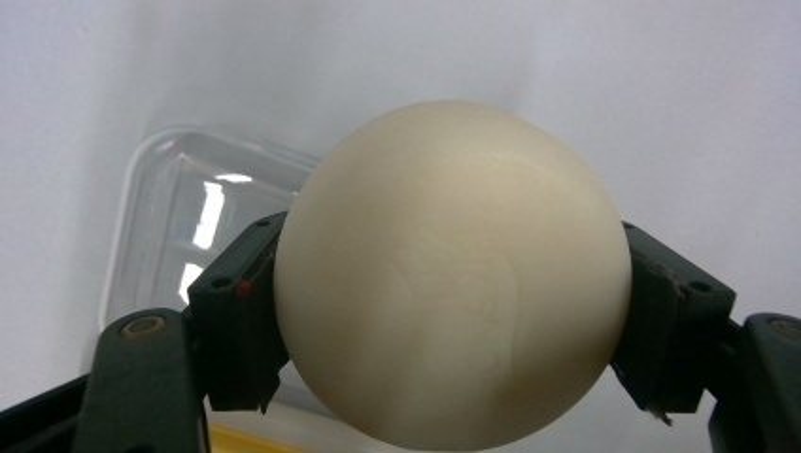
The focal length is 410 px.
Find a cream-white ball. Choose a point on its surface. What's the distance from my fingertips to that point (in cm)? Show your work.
Where the fingertips would meet: pixel (435, 253), depth: about 11.4 cm
Cream-white ball: pixel (454, 268), depth: about 7.0 cm
Ahead = object depth - fingertip depth = 7.0 - 11.4 = -4.4 cm
Right of the fingertips: about 0.0 cm
Down from the fingertips: about 0.0 cm
Total distance = sqrt(ahead^2 + right^2 + down^2) = sqrt((-4.4)^2 + 0.0^2 + 0.0^2) = 4.4 cm
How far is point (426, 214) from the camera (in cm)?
6.8
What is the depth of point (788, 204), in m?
0.158
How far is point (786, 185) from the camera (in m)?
0.156
